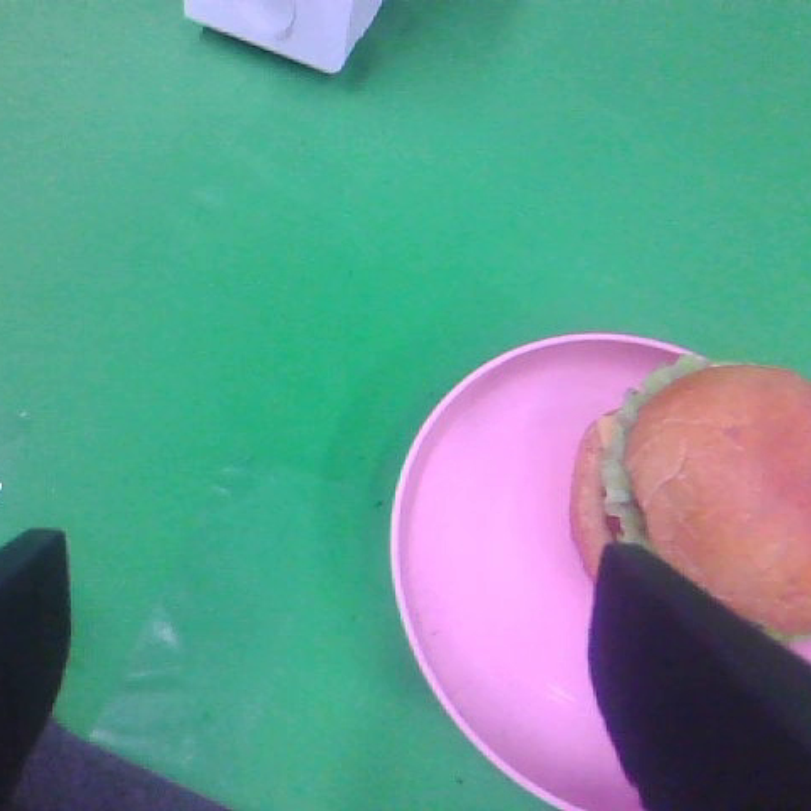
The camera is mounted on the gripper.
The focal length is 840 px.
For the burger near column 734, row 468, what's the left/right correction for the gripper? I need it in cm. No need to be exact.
right: 14 cm
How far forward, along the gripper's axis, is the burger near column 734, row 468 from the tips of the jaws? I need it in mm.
163 mm
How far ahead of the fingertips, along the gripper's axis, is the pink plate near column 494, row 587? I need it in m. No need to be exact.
0.21 m
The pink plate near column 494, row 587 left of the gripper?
no
